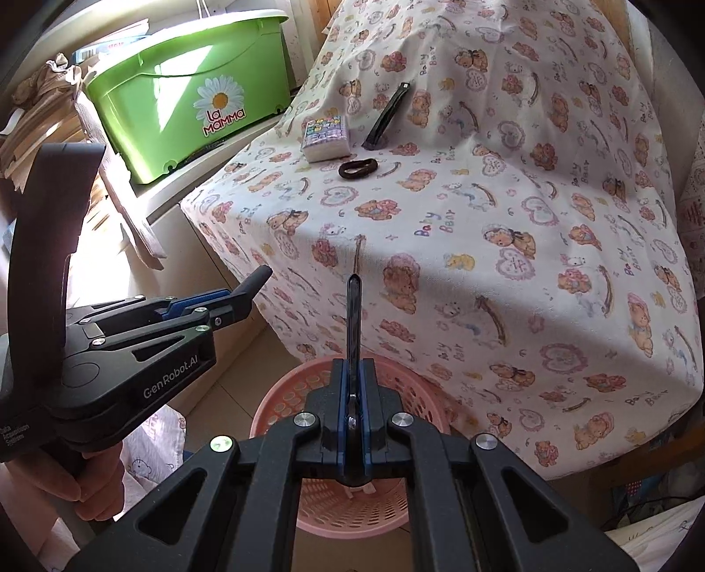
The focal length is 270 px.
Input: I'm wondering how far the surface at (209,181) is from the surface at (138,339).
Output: 33.5 cm.
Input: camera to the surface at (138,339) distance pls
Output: 9.2 cm.
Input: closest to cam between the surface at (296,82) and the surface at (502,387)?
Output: The surface at (502,387).
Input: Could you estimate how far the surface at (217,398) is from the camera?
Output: 57.4 cm.
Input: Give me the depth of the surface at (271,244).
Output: 22.7 cm.
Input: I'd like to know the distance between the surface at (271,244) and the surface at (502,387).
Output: 23.3 cm.
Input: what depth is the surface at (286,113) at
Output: 41.8 cm.
